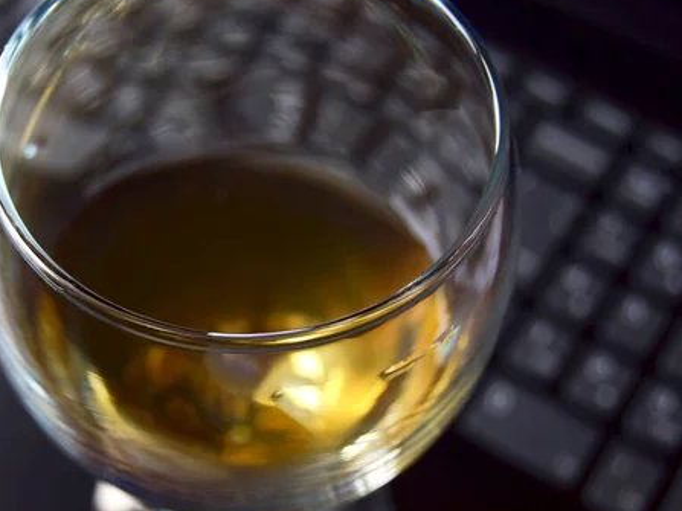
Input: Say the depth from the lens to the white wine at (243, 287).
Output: 27.1 centimetres
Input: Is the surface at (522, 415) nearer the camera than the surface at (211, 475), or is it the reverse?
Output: the surface at (211, 475)
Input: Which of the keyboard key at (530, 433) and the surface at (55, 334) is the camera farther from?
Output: the keyboard key at (530, 433)
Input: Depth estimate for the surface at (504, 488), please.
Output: 30.0 centimetres
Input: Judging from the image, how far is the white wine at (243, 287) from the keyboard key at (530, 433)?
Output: 6.1 centimetres
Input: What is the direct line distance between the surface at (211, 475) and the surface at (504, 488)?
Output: 7.4 centimetres
